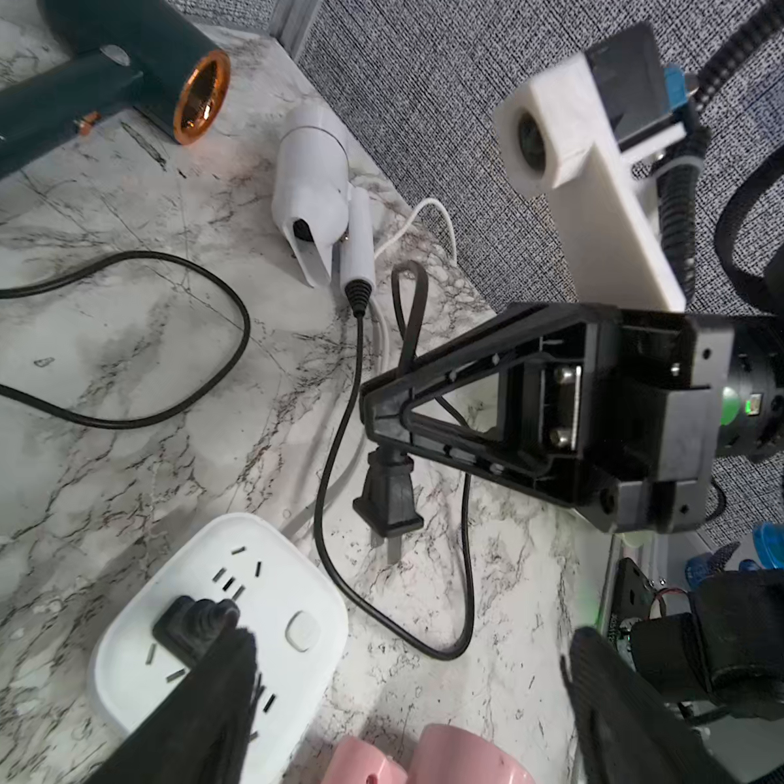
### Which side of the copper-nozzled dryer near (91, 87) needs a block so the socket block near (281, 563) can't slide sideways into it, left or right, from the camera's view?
Right.

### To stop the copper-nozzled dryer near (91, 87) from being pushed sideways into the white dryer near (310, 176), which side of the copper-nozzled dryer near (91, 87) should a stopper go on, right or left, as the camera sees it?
Right.

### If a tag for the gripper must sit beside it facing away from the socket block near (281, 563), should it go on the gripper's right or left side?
Right.

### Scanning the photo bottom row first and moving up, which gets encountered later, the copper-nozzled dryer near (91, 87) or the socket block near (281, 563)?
The copper-nozzled dryer.

